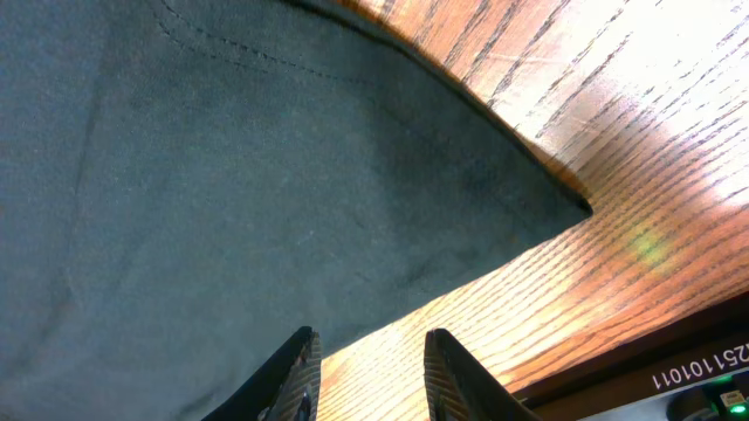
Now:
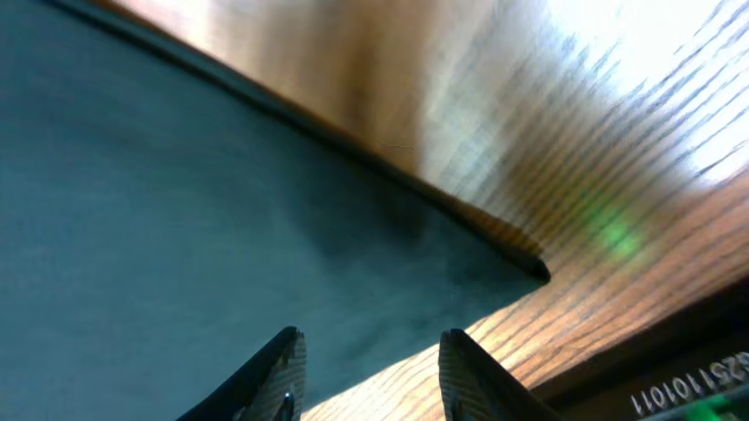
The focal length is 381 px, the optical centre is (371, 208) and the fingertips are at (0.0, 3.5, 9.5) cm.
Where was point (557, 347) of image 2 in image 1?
[591, 334]
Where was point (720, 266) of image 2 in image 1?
[740, 273]
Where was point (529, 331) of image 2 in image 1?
[570, 315]
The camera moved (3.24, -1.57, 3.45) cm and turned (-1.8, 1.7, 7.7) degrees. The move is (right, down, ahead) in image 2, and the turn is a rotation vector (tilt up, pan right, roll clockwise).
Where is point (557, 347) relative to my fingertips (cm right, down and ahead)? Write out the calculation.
Same point in image 1: (591, 334)
Lens distortion: small
Without the rotation = (591, 334) rotated by (1.8, -1.7, -7.7) degrees = (588, 290)
Disparity in y = 290 − 347 = -57 px
Pixels from centre = 290 − 208 = 82 px
Depth = (focal length × move down − pixels from centre × move ahead) ÷ disparity = (381 × (-1.57) − 82 × 3.45) ÷ (-57) = (-598.17 − 282.9) ÷ (-57) = -881.07 ÷ (-57) = 15.5 cm
Right of the camera = (x − centre x) × depth ÷ focal length = (557 − 371) × 15.5 ÷ 381 = 7.6 cm
Down from the camera = (y − centre y) × depth ÷ focal length = (347 − 208) × 15.5 ÷ 381 = 5.7 cm
Offset = (right, down, depth) − fingertips = (7.6, 5.7, 15.5) − (0.0, 3.5, 9.5) = (7.6, 2.2, 6.0) cm
Between the fingers? no
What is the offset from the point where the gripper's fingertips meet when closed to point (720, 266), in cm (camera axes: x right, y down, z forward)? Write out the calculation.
Same point in image 1: (740, 273)
Lens distortion: small
Without the rotation = (740, 273) rotated by (1.8, -1.7, -7.7) degrees = (722, 212)
Disparity in y = 212 − 266 = -54 px
Pixels from centre = 212 − 208 = 4 px
Depth = (focal length × move down − pixels from centre × move ahead) ÷ disparity = (381 × (-1.57) − 4 × 3.45) ÷ (-54) = (-598.17 − 13.8) ÷ (-54) = -611.97 ÷ (-54) = 11.3 cm
Right of the camera ≈ 10.5 cm
Down from the camera ≈ 1.7 cm
Offset = (right, down, depth) − fingertips = (10.5, 1.7, 11.3) − (0.0, 3.5, 9.5) = (10.5, -1.8, 1.8) cm
Between the fingers? no
